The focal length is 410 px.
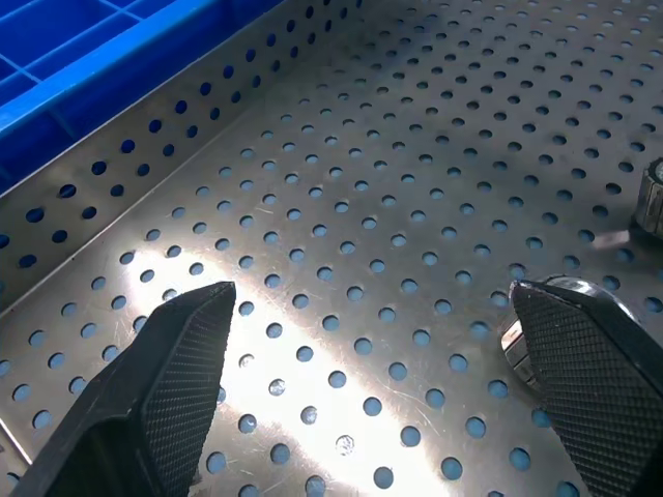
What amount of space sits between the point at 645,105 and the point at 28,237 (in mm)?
315

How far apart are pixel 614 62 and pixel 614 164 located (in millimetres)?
84

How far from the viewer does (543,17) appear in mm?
271

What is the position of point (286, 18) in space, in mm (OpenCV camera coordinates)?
(-23, -131, 230)

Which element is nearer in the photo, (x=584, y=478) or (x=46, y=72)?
(x=584, y=478)

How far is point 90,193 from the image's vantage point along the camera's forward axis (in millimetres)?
188

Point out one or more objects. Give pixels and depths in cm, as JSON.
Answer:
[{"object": "roller", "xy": [538, 321], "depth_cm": 9.1}]

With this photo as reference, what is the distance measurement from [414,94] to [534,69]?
0.244 ft

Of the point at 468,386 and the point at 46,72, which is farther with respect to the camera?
the point at 46,72

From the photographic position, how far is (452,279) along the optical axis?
0.175 meters

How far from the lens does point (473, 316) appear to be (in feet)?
0.542

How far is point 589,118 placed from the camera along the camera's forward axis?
21.9cm

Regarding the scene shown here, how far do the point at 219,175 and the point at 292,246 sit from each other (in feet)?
0.205

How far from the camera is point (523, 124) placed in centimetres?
22.1

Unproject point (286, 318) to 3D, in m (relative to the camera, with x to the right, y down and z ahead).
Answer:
(-0.017, 0.029, 0.172)

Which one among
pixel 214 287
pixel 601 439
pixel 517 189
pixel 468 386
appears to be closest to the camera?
pixel 601 439

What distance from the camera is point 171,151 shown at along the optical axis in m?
0.215

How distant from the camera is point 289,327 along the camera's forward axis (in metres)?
0.169
